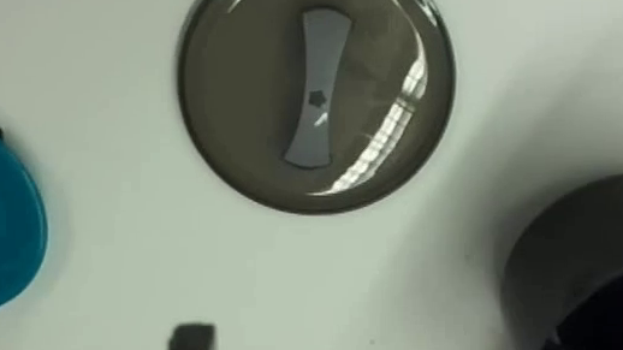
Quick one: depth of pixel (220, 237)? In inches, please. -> Estimated at 15.6 inches.
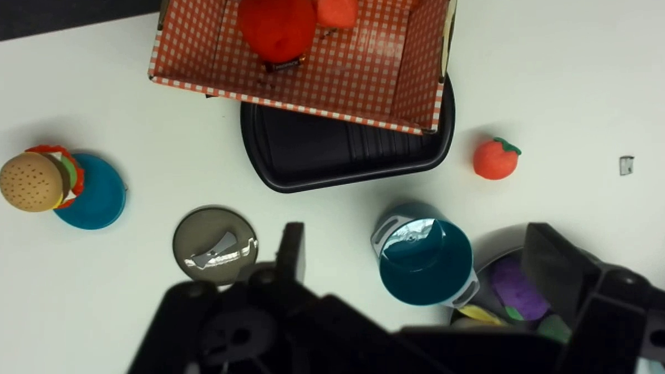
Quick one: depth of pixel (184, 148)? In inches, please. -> Estimated at 20.3 inches.
